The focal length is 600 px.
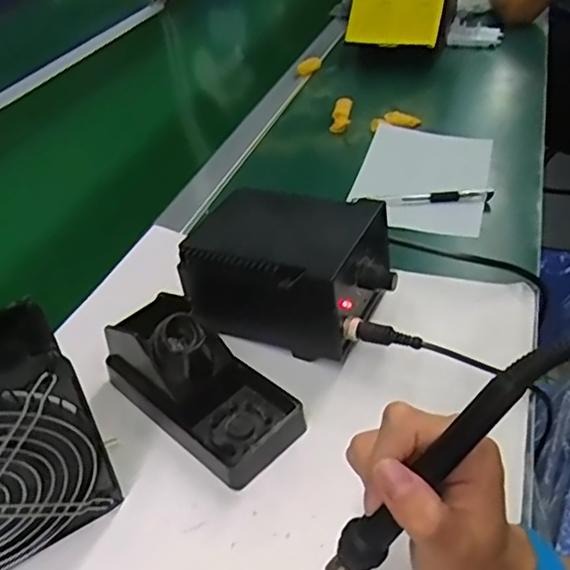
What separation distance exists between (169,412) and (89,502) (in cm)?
7.7

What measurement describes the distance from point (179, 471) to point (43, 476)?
0.326 ft

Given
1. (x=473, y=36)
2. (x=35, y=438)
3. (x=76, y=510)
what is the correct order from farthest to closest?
(x=473, y=36) > (x=76, y=510) > (x=35, y=438)

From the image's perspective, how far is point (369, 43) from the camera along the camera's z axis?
921 millimetres

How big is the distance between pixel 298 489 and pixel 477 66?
2.406 ft

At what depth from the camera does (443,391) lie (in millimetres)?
455

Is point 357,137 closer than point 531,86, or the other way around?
point 357,137

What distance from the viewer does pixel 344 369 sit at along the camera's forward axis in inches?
18.49

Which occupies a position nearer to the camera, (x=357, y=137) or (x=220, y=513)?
(x=220, y=513)

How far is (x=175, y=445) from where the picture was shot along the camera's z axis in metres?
0.421

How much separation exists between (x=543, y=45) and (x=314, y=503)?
838 mm

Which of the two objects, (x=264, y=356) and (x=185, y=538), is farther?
(x=264, y=356)

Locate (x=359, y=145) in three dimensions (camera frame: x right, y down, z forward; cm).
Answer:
(9.2, -17.3, 74.8)

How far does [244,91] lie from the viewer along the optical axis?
1.998 m

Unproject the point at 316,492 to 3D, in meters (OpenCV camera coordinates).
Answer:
(0.021, 0.136, 0.395)

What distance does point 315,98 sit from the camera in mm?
840

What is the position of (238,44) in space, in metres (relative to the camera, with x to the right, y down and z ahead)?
(-0.143, -0.735, 1.845)

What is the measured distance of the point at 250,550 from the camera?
36.9cm

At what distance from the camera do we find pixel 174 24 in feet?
4.416

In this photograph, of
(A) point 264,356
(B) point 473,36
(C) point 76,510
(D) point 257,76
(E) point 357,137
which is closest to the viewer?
(C) point 76,510

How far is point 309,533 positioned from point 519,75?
79.3 cm

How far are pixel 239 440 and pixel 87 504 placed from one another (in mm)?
106

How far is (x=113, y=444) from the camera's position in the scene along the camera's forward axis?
419mm
